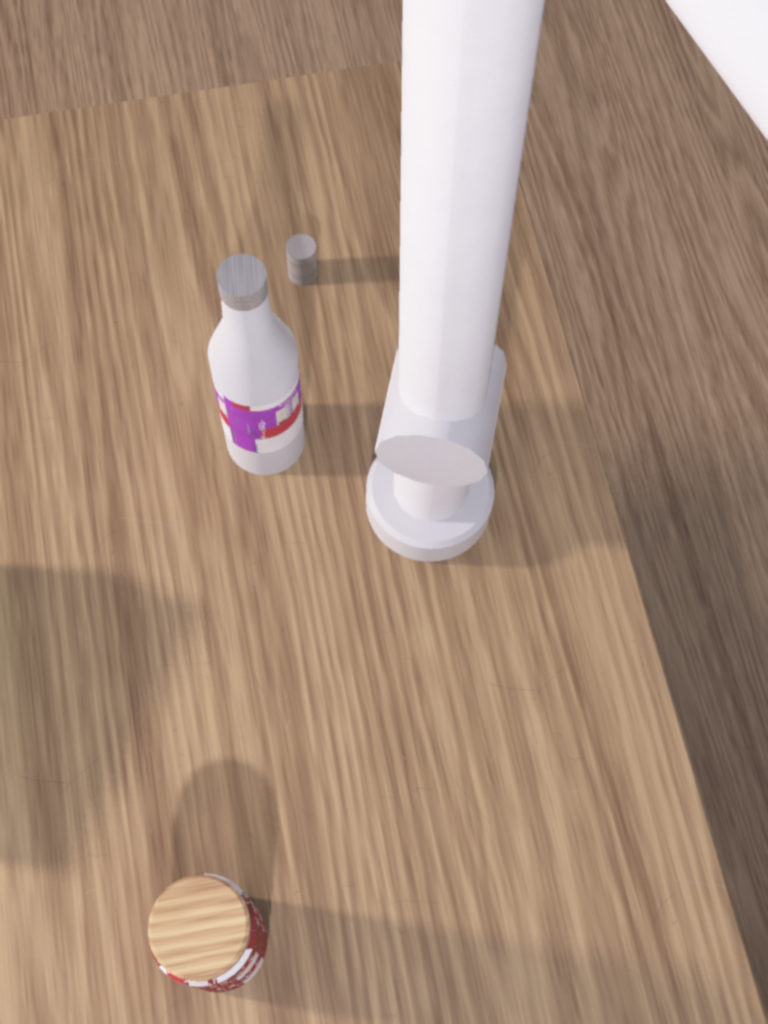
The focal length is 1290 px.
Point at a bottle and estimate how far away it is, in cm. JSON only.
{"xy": [255, 372], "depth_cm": 84.1}
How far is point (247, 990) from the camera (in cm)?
84.1
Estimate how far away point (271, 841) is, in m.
0.877
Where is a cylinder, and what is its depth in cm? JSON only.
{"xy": [301, 259], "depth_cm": 100.9}
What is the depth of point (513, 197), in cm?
59.8
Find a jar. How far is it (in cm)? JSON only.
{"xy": [207, 933], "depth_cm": 72.8}
